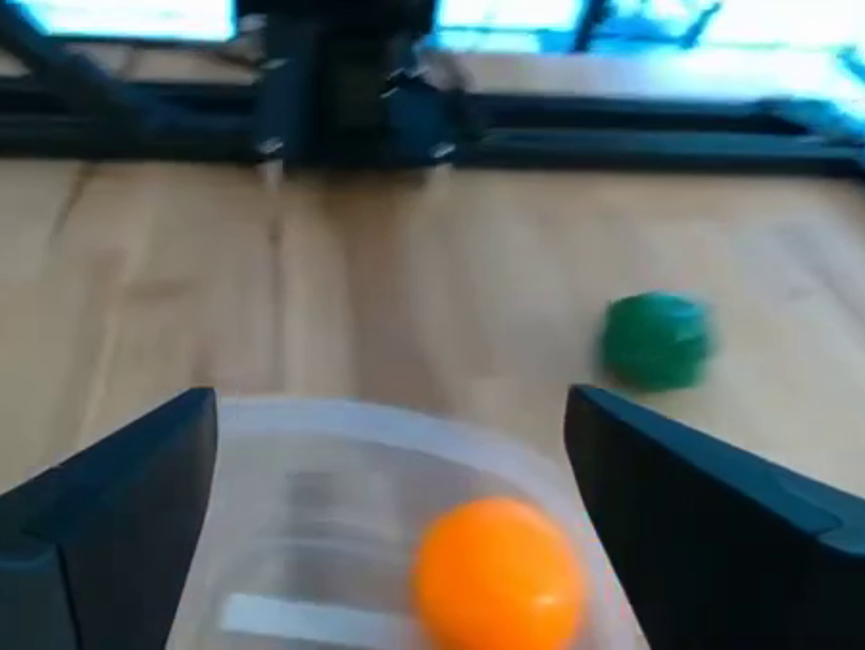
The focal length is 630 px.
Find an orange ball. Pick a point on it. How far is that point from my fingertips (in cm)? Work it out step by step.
Where the fingertips would meet: at (401, 414), depth ≈ 10.9 cm
Orange ball: at (496, 570), depth ≈ 19.6 cm
Forward = object depth - fingertip depth = 19.6 - 10.9 = 8.7 cm
Right of the fingertips ≈ 3.9 cm
Down from the fingertips ≈ 6.4 cm
Total distance = sqrt(forward^2 + right^2 + down^2) = sqrt(8.7^2 + 3.9^2 + 6.4^2) = 11.5 cm
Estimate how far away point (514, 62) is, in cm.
52.3
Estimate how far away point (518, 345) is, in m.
0.325
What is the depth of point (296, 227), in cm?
37.8
